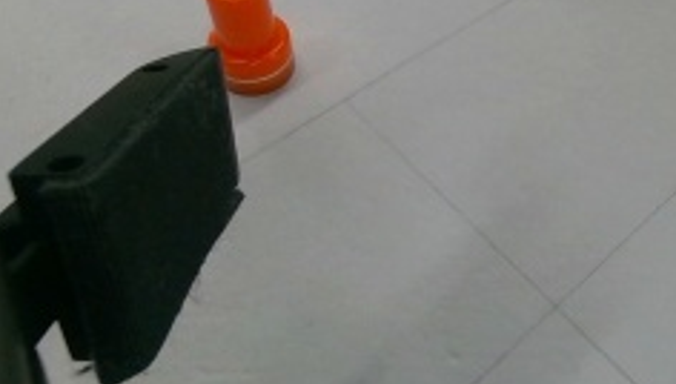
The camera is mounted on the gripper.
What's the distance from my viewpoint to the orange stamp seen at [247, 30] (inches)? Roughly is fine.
~7 inches.
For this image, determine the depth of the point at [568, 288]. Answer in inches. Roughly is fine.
~6 inches.
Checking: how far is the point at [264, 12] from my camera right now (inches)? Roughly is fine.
~7 inches.
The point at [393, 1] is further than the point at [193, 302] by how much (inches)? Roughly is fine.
~2 inches.
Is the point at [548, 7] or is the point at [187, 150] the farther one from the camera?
The point at [548, 7].
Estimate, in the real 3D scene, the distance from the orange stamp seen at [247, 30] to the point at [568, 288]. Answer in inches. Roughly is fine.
~5 inches.
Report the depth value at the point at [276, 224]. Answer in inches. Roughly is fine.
~7 inches.
